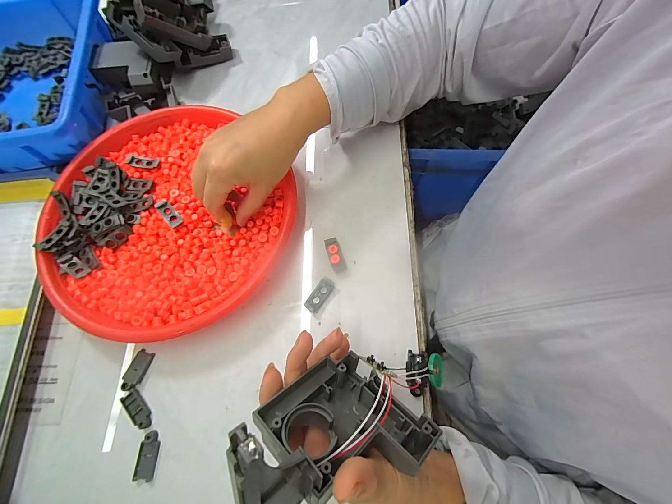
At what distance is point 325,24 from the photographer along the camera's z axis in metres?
0.426

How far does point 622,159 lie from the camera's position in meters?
0.148

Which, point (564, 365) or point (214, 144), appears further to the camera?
point (214, 144)

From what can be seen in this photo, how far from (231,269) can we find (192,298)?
42 millimetres

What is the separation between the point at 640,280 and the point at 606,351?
1.57 inches

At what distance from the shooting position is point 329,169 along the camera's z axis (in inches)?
13.43

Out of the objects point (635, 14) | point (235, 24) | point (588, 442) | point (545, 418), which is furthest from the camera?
point (235, 24)

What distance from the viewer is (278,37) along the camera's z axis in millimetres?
418

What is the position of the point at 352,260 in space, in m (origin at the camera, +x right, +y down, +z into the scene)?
(0.016, 0.008, 0.301)

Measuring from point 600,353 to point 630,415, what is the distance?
0.030 meters

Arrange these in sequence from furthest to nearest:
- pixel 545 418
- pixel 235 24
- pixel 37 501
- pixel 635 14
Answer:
pixel 235 24, pixel 37 501, pixel 545 418, pixel 635 14

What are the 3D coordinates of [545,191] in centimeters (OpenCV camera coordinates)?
(13.5, -3.9, 19.2)

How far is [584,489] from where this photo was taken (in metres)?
0.237

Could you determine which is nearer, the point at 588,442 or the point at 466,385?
the point at 588,442

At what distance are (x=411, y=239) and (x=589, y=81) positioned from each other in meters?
0.177

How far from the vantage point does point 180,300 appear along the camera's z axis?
0.890 feet

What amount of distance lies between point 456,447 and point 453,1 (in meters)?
0.369

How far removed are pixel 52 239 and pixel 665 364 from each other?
46.0 cm

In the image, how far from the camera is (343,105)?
0.896 feet

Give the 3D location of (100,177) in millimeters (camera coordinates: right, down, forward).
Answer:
(-256, -81, 324)

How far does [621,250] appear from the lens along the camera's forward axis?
0.153 meters

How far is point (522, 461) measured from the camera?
10.34 inches

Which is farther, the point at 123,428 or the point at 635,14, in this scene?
the point at 123,428
